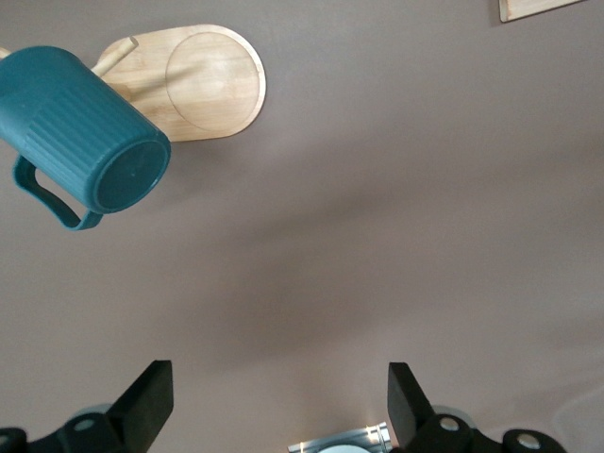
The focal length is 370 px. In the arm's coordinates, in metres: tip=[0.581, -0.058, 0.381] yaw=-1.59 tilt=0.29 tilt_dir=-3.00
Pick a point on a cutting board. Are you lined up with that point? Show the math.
Cutting board: pixel (193, 79)
Where the gripper would land: (284, 174)
Offset right in the image ≈ -0.110 m
Offset up in the image ≈ 0.128 m
Image right, in the arm's axes = (cos(yaw), sin(yaw)) = (cos(-1.59), sin(-1.59)) = (-0.019, -1.000)
Image up, in the arm's axes = (-sin(yaw), cos(yaw)) = (1.000, -0.019)
Move = offset right × image right + offset up × image up = -0.110 × (-0.019, -1.000) + 0.128 × (1.000, -0.019) = (0.130, 0.108) m
Goal = tip + move = (0.581, -0.058) + (0.130, 0.108) = (0.711, 0.050) m
Distance to move = √(0.130² + 0.108²) = 0.169 m
Lined up (within 0.02 m)? 0.169 ≥ 0.02, so no
